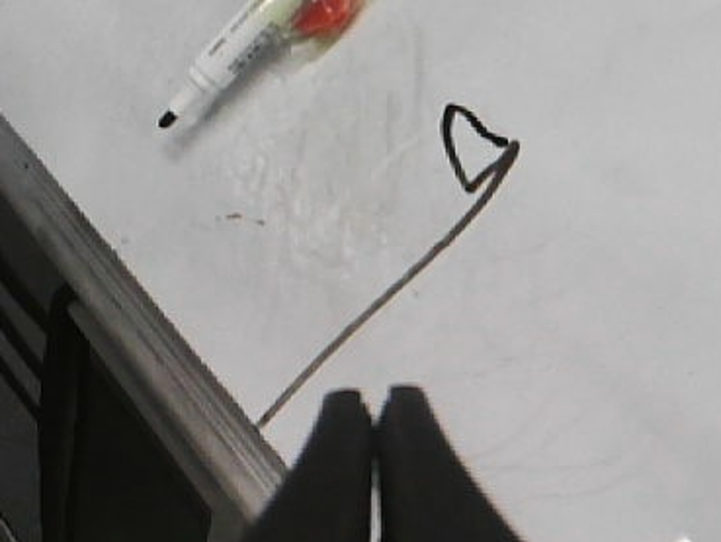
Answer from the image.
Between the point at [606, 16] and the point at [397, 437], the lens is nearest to the point at [397, 437].
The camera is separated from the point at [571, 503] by 10.6 inches.
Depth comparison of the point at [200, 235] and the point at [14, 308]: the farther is the point at [14, 308].
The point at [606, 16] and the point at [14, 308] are 15.3 inches apart.
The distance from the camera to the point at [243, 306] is 13.1 inches.
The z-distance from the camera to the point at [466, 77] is 12.5 inches.
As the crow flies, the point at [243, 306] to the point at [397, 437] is 9.4 inches.
